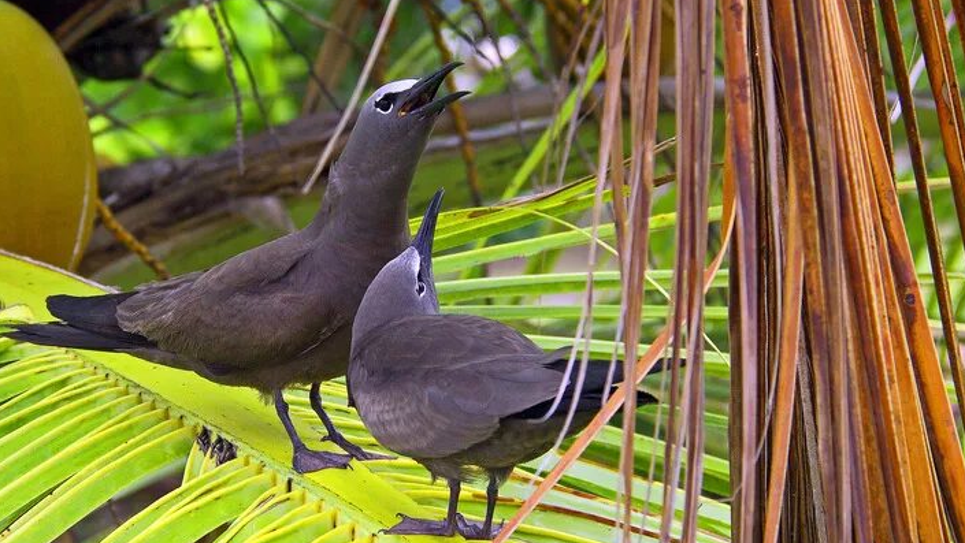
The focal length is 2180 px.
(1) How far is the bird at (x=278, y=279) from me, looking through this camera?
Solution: About 137 cm.
